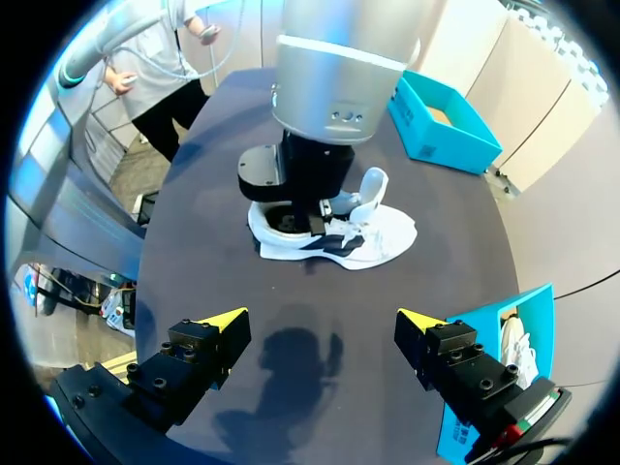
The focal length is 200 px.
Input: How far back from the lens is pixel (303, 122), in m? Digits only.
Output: 0.130
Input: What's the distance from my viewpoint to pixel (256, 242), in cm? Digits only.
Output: 35.9
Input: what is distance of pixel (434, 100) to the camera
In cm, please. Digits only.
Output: 59.7
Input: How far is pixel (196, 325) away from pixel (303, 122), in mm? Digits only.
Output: 142
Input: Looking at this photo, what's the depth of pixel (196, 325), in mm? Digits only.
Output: 71
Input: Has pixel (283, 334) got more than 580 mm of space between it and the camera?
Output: no
